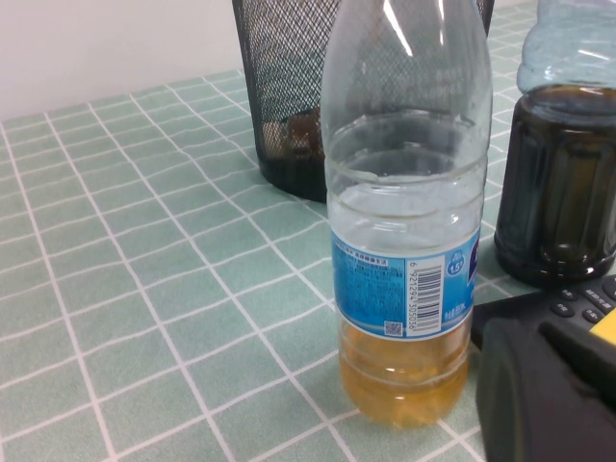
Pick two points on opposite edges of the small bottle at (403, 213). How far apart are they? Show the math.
Actual size ≈ 5.8 cm
Edge pixels: (329, 213), (480, 213)
Size in the image = 480 - 329 = 151 px
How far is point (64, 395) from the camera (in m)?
0.301
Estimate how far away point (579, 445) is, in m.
0.066
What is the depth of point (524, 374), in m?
0.086
